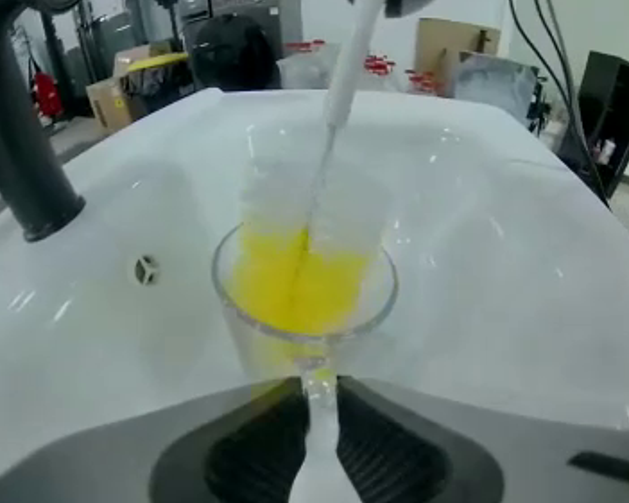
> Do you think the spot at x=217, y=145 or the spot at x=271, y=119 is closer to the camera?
spot at x=217, y=145
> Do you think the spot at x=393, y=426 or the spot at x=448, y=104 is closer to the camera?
spot at x=393, y=426
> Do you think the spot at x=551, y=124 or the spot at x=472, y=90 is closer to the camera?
spot at x=472, y=90
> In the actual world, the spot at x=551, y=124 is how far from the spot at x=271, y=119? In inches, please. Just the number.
108
